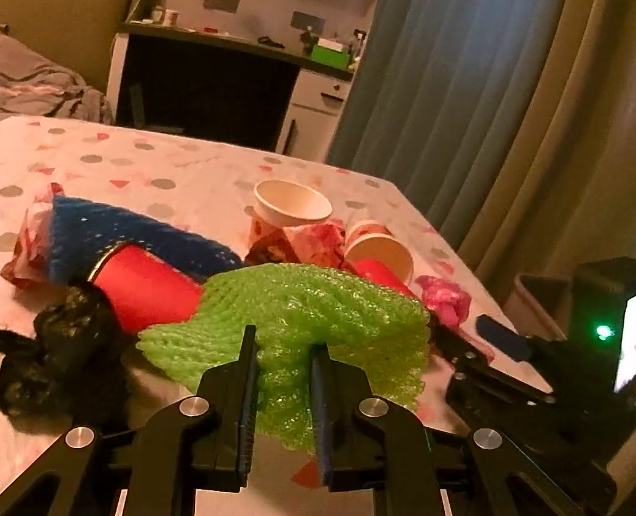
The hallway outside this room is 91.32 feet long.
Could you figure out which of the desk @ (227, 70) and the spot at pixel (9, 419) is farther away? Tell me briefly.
The more distant is the desk @ (227, 70).

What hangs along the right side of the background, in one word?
Curtains

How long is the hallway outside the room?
91.32 feet

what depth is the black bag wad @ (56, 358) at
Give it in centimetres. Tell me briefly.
Approximately 14.4 cm.

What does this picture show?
A black two-fingered gripper is at a piece of green bubble wrap on a patterned tabletop scattered with cups, crumpled wrappers and other packaging, with a room and curtains behind.

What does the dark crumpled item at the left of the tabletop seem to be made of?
It seems to be made of thin black plastic.

